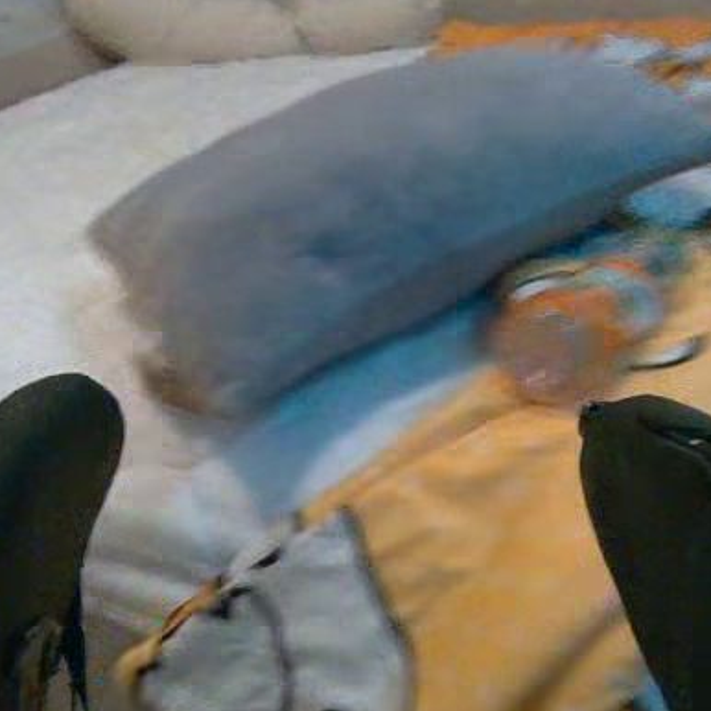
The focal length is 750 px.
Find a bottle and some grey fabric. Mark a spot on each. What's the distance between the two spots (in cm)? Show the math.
Bottle: pixel (568, 332), depth ≈ 36.9 cm
Grey fabric: pixel (360, 209), depth ≈ 43.1 cm
Gap across the image ≈ 12.1 cm
Depth gap = 43.1 - 36.9 = 6.2 cm
Distance = sqrt(gap across the image^2 + depth gap^2) = sqrt(12.1^2 + 6.2^2) = 13.6 cm
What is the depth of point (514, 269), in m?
0.513
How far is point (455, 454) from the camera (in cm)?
39.5
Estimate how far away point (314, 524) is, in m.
0.412
